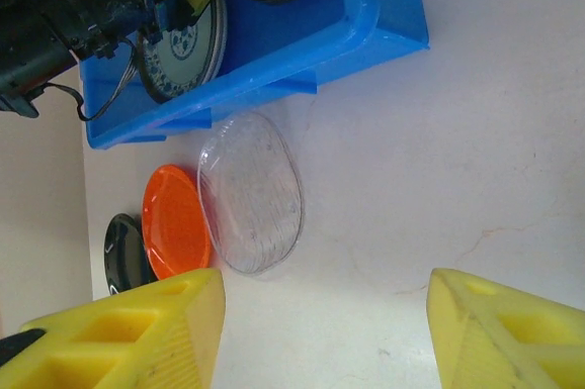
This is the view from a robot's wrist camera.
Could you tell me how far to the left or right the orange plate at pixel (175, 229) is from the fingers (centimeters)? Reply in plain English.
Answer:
Best guess: 18.0 cm left.
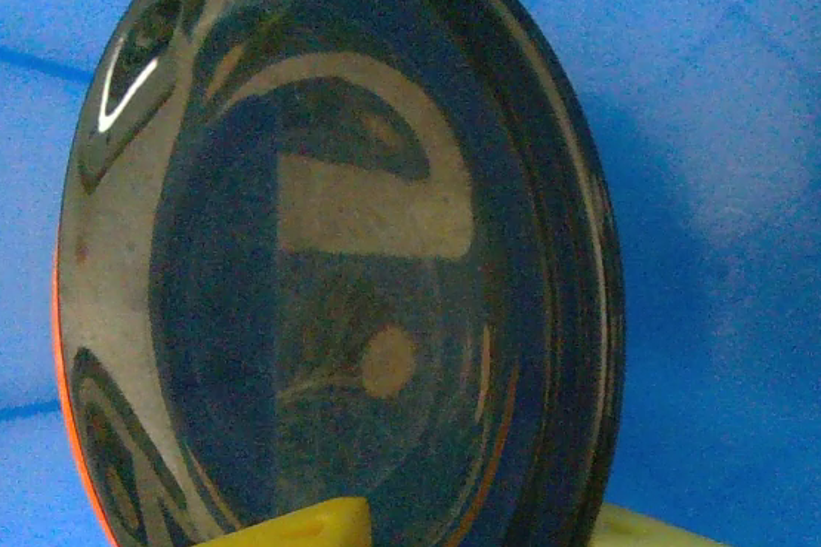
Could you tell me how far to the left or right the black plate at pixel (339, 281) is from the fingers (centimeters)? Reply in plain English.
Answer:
Best guess: 2.5 cm left.
